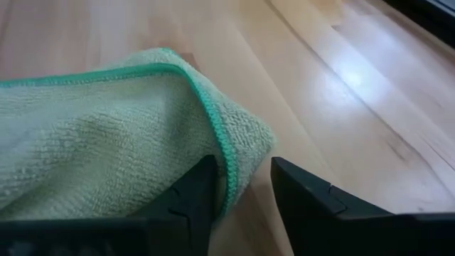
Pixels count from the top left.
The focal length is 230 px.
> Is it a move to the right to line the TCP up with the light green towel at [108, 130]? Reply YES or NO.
NO
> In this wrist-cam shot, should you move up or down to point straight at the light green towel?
up
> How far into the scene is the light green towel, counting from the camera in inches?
about 4.2 inches
